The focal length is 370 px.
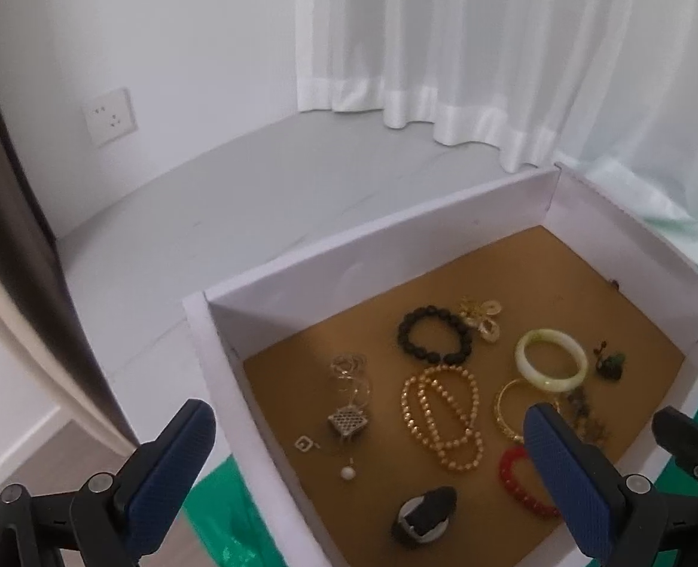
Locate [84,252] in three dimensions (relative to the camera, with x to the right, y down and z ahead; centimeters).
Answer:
(-44.0, -5.6, 49.6)

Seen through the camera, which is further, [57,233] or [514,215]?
[57,233]

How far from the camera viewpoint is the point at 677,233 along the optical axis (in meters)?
0.433

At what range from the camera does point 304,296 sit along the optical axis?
33.6cm

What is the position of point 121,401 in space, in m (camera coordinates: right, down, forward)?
(-0.239, 0.120, 0.317)

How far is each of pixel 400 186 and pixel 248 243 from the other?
0.258 meters

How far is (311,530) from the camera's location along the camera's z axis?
0.534ft

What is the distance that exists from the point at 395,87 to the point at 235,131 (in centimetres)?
35.2

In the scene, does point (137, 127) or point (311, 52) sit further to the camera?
point (311, 52)

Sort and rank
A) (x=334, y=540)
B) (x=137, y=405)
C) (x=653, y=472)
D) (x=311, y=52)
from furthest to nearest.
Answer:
(x=311, y=52) → (x=137, y=405) → (x=334, y=540) → (x=653, y=472)

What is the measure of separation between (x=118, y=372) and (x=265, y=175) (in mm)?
406

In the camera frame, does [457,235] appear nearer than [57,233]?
Yes

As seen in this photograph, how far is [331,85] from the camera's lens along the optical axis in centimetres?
76.6

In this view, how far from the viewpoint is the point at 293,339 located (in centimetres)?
36.2

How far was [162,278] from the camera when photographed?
1.450 feet

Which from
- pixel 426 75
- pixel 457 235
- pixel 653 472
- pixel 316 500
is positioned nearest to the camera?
pixel 653 472

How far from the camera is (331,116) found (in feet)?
2.619

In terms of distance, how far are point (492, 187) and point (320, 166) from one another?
1.116 feet

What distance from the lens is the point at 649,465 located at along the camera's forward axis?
158 millimetres

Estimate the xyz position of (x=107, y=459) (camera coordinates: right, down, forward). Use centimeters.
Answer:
(-81.0, 57.0, 92.7)

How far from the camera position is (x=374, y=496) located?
254mm

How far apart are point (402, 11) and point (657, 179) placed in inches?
21.34

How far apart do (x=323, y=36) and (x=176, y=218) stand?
0.514 m
